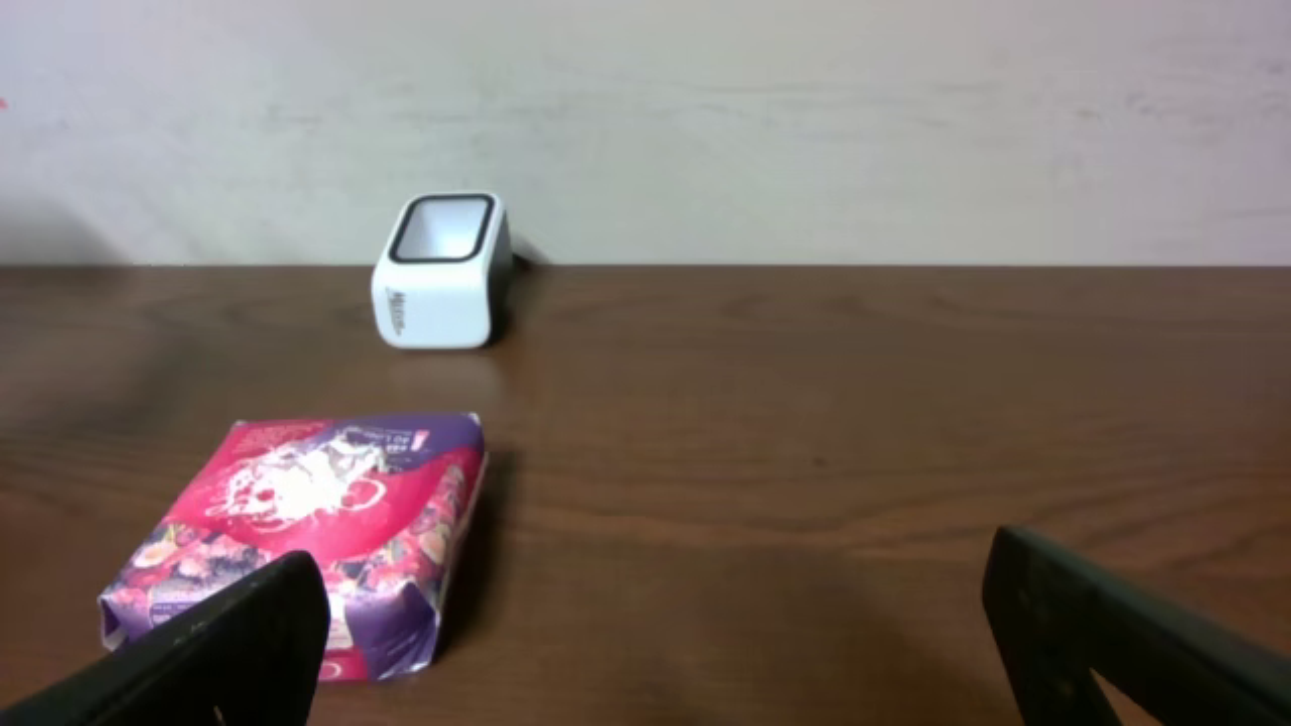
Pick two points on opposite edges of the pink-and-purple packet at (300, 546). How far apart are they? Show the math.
Actual size ~ 12.5 cm
Edge pixels: (142, 546), (458, 546)
Apparent size = 458 - 142 = 316 px
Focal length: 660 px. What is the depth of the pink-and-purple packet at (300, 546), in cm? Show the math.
Depth = focal length * actual size / apparent size = 660 * 12.5 / 316 = 26.1 cm
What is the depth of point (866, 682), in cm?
25.6
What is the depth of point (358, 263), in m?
0.65
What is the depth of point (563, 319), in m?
0.53
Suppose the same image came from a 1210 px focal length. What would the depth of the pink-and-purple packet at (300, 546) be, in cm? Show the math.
Depth = focal length * actual size / apparent size = 1210 * 12.5 / 316 = 47.9 cm
